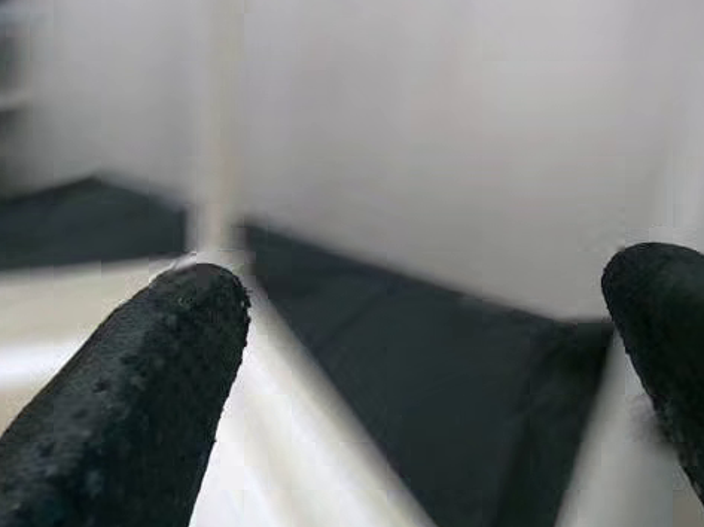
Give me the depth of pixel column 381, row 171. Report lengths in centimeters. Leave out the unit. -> 74.6
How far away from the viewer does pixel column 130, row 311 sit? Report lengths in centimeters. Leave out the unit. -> 8.1
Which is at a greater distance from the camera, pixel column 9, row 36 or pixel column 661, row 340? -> pixel column 9, row 36
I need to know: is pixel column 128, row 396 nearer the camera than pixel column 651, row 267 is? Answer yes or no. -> yes
